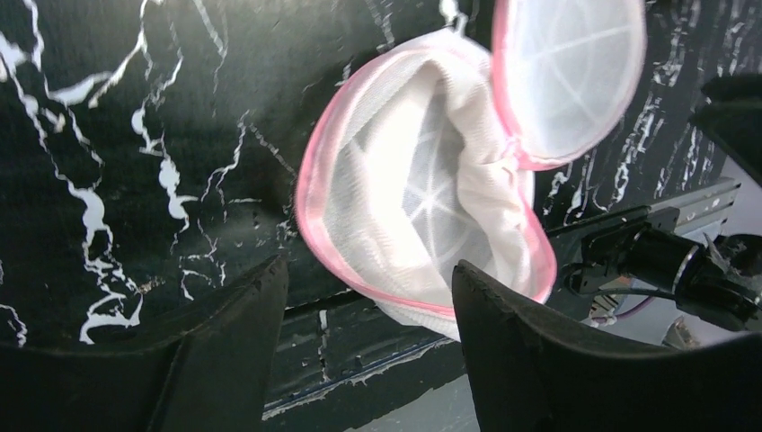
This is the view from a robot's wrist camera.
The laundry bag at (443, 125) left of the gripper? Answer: no
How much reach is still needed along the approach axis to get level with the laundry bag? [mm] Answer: 121 mm
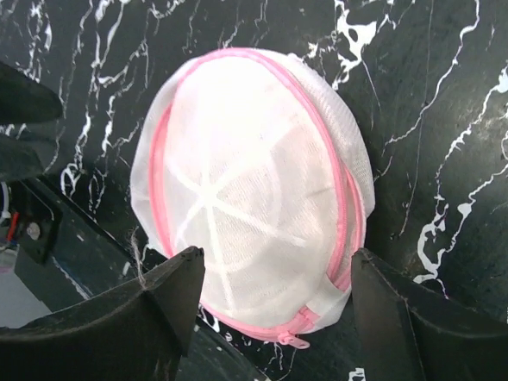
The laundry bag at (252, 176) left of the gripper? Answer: yes
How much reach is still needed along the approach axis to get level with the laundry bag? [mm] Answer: 60 mm
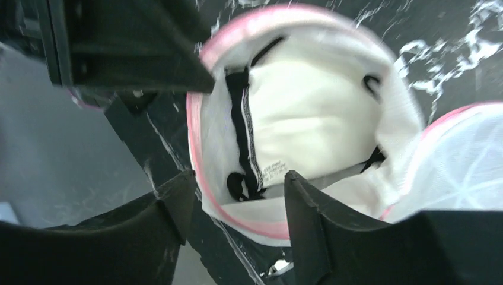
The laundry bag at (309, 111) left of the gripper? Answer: no
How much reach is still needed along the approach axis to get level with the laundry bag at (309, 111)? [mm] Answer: 91 mm
